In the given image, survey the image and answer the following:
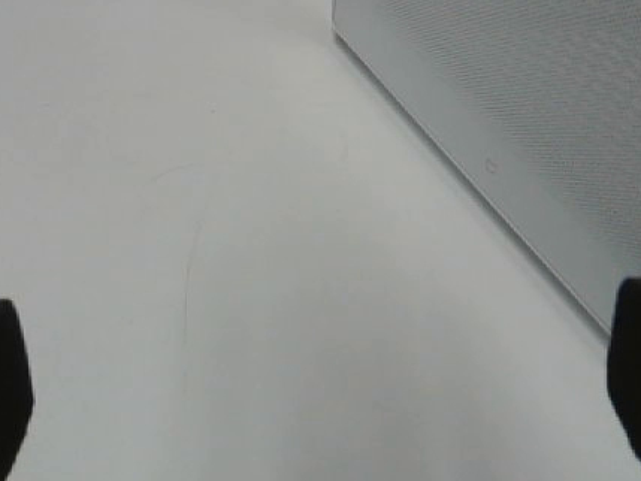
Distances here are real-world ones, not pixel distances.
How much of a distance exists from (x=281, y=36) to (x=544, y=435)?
12.91 inches

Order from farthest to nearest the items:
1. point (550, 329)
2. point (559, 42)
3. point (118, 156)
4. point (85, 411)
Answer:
point (118, 156), point (550, 329), point (85, 411), point (559, 42)

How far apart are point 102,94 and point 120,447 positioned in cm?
24.3

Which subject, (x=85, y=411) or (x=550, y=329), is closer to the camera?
(x=85, y=411)

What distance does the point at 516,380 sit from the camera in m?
0.393

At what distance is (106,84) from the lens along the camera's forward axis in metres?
0.502

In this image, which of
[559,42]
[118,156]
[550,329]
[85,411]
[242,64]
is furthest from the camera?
[242,64]

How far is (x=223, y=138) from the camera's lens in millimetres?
479

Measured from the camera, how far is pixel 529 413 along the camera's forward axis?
0.383 metres

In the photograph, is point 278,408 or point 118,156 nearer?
point 278,408

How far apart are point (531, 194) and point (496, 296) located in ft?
0.199

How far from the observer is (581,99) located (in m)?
0.341

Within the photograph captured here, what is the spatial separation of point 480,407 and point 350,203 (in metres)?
0.142

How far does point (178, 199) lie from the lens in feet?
1.471

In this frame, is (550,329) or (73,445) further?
(550,329)

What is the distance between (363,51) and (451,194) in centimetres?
12.5

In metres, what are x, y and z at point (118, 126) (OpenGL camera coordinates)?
(-0.132, 0.075, -0.480)

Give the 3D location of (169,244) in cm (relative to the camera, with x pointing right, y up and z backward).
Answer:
(-8.8, -0.2, -43.0)

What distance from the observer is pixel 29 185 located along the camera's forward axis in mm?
448

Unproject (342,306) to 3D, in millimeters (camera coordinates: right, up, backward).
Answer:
(12, -37, -412)

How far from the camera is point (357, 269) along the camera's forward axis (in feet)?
1.398

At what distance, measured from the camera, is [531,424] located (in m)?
0.380

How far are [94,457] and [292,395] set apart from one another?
9.7 centimetres
